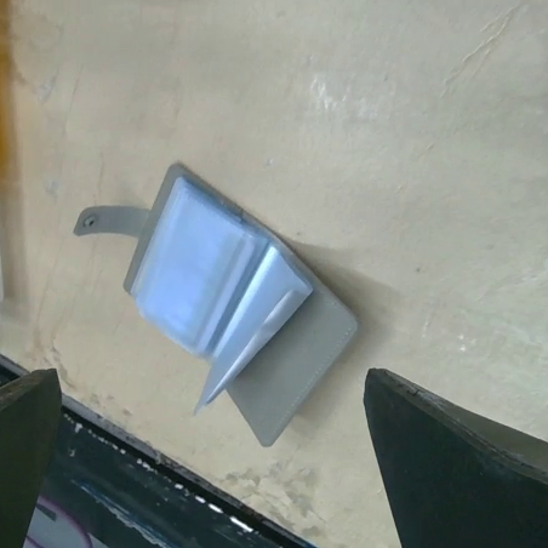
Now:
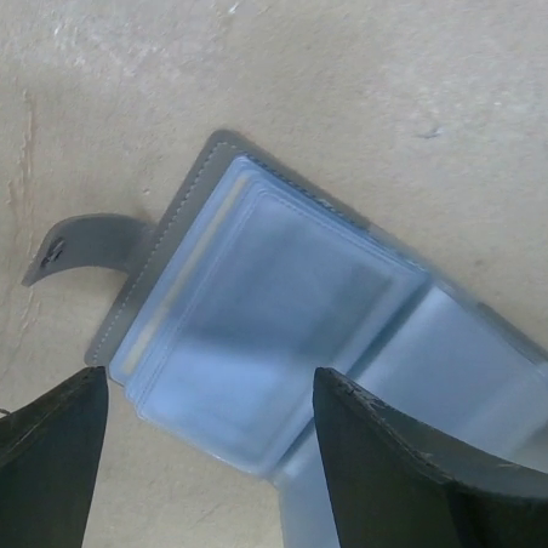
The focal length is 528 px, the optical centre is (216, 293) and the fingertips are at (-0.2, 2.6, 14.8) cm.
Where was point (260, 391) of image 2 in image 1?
[192, 303]
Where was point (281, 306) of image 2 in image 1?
[198, 255]
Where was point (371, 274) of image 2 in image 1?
[236, 238]
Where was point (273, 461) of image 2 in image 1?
[203, 347]
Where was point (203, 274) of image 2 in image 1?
[163, 238]
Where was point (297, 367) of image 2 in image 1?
[208, 290]
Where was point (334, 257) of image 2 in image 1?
[218, 229]
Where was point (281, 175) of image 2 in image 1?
[199, 186]
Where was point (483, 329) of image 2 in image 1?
[290, 268]
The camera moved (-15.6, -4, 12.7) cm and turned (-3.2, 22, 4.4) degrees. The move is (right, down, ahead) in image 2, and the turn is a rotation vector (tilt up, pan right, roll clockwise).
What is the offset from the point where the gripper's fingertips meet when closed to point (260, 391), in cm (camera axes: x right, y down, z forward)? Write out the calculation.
In image 1: (192, 303)
Lens distortion: small
Corrected for the turn = (192, 303) rotated by (3.2, -22, -4.4) degrees = (-26, 283)
Shift in x = -26 - 260 = -286 px
Pixels from centre = -26 - 216 = -242 px
Depth = (focal length * move right - pixels from centre * move ahead) / shift = (528 * (-15.6) - (-242) * 12.7) / (-286) = (-8236.8 - (-3073.4)) / (-286) = -5163.4 / (-286) = 18.1 cm
Right of the camera = (x - centre x) * depth / focal length = (260 - 216) * 18.1 / 528 = 1.5 cm
Down from the camera = (y - centre y) * depth / focal length = (391 - 293) * 18.1 / 528 = 3.4 cm
From the fingertips = (right, down, depth) - fingertips = (1.5, 3.4, 18.1) - (-0.2, 2.6, 14.8) = (1.7, 0.8, 3.3) cm
Would closing now pinch that exact spot? no
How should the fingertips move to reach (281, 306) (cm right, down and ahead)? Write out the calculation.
In image 1: (198, 255)
Lens distortion: small
Corrected for the turn = (198, 255) rotated by (3.2, -22, -4.4) degrees = (-24, 230)
Shift in x = -24 - 281 = -305 px
Pixels from centre = -24 - 216 = -240 px
Depth = (focal length * move right - pixels from centre * move ahead) / shift = (528 * (-15.6) - (-240) * 12.7) / (-305) = (-8236.8 - (-3048)) / (-305) = -5188.8 / (-305) = 17.0 cm
Right of the camera = (x - centre x) * depth / focal length = (281 - 216) * 17.0 / 528 = 2.1 cm
Down from the camera = (y - centre y) * depth / focal length = (306 - 293) * 17.0 / 528 = 0.4 cm
From the fingertips = (right, down, depth) - fingertips = (2.1, 0.4, 17.0) - (-0.2, 2.6, 14.8) = (2.3, -2.2, 2.2) cm
Would closing now pinch that exact spot? no
